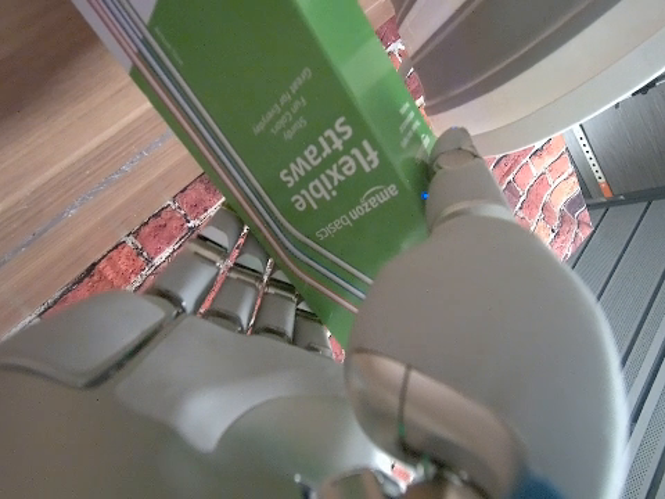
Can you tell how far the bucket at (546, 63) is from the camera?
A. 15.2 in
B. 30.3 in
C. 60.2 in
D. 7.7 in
D
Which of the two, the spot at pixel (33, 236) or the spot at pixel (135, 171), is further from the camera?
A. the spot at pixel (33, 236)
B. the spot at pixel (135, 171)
B
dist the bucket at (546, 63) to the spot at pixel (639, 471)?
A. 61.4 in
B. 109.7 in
A
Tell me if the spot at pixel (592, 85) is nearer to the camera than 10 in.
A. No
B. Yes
B
